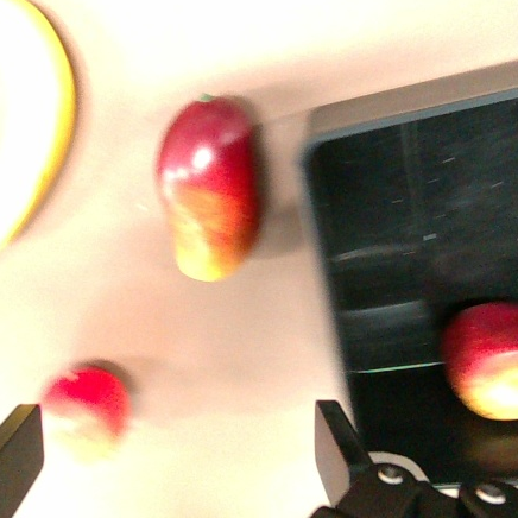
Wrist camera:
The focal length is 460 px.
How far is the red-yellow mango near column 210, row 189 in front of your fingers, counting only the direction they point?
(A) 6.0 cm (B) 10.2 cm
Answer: B
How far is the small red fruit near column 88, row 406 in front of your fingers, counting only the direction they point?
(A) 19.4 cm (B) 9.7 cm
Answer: A
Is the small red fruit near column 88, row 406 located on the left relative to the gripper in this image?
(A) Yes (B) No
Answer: A
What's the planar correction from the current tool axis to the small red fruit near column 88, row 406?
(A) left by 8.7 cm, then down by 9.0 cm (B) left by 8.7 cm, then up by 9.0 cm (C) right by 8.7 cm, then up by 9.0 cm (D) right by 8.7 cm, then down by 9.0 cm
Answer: A
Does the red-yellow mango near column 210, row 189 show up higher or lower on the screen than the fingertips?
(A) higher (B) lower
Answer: A
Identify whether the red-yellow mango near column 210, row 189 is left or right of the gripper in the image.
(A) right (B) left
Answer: A
